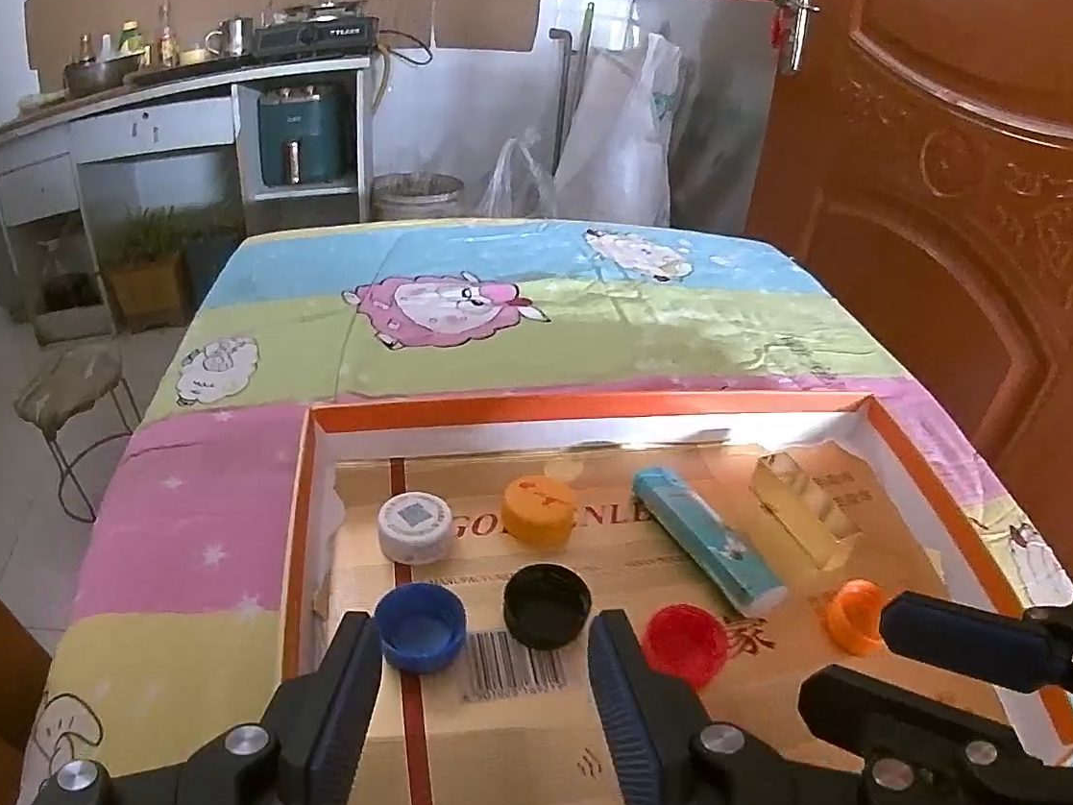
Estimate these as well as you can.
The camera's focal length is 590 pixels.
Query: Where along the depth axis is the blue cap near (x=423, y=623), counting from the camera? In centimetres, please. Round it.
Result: 19 cm
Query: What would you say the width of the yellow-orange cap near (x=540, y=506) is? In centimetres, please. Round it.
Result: 3 cm
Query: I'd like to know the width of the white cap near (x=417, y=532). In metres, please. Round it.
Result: 0.03 m
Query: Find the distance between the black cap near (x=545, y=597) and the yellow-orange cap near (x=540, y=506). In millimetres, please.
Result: 46 mm
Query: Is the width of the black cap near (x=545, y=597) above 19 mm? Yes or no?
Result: yes
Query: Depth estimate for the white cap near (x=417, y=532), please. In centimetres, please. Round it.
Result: 22 cm
